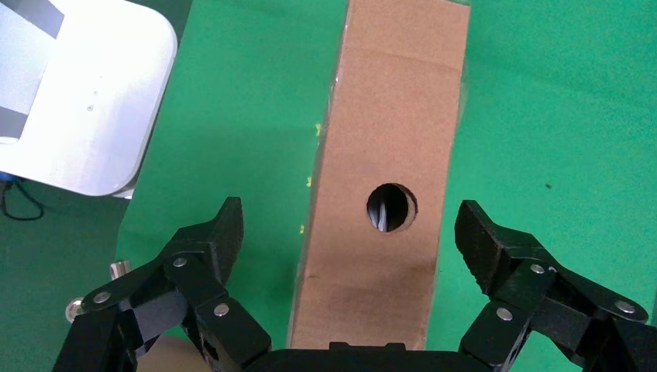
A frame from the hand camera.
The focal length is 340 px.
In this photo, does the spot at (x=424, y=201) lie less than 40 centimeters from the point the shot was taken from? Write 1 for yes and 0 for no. 1
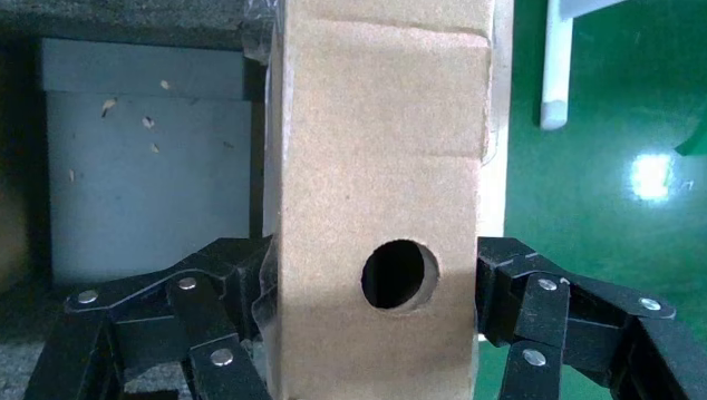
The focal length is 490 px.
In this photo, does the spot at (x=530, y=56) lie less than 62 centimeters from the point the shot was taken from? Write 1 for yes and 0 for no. 0
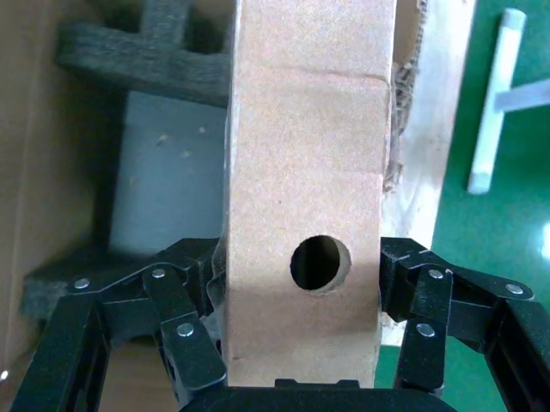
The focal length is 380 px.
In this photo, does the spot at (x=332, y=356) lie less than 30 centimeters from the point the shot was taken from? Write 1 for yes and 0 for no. 1
